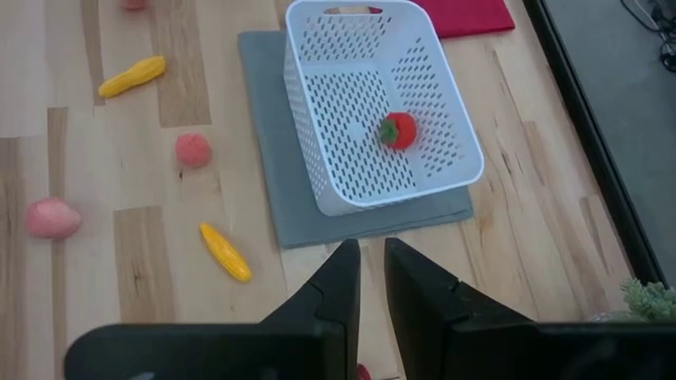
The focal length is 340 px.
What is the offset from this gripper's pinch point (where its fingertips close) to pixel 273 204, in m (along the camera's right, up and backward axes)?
(-0.072, 0.007, -0.211)

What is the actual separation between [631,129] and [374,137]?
7.743 feet

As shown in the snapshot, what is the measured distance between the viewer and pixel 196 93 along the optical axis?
0.34 meters

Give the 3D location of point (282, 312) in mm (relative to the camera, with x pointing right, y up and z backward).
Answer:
(-10, -22, -62)

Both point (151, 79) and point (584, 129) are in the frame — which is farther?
point (584, 129)

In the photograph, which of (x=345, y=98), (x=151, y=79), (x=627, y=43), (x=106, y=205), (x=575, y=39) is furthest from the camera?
(x=627, y=43)

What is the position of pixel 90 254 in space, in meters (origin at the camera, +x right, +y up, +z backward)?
(-0.201, -0.051, -0.274)

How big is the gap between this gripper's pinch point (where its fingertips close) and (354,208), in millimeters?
169

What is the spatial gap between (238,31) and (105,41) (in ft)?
0.42

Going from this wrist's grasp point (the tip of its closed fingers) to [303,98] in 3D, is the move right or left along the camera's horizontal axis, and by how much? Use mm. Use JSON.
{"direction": "left", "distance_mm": 40}

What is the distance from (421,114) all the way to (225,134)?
0.21 m

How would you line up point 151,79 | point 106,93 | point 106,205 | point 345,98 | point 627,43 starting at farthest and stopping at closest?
point 627,43, point 345,98, point 151,79, point 106,93, point 106,205

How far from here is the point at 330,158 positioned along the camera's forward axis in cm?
35.6

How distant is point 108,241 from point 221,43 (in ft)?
0.74

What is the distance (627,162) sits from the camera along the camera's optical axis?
1905mm

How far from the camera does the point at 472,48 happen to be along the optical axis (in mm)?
477

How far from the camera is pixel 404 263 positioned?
0.09 metres

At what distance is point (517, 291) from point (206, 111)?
38.6 cm

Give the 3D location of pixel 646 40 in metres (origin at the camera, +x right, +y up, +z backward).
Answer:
(2.105, 1.035, -2.324)

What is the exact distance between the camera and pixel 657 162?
6.492ft

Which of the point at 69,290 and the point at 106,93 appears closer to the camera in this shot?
the point at 69,290

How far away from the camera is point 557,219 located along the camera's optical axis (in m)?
0.43

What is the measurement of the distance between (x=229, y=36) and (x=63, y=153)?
19.5 cm

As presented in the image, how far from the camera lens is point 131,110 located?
12.44 inches

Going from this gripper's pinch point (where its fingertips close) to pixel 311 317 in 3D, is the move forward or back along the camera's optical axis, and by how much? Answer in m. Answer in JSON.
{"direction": "back", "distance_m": 0.050}

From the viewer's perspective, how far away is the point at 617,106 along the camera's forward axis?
79.97 inches

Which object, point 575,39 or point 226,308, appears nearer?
point 226,308
